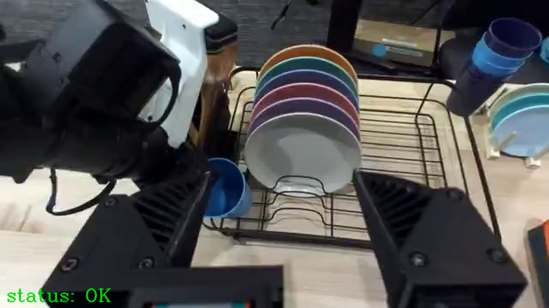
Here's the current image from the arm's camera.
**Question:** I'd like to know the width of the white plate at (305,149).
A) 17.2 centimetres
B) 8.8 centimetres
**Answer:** A)

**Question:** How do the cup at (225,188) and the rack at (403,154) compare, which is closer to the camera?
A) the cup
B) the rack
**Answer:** A)

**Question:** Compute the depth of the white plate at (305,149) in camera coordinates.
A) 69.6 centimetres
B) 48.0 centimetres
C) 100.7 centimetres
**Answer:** B)

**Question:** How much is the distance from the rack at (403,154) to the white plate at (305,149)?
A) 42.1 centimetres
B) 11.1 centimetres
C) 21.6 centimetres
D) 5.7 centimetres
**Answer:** C)

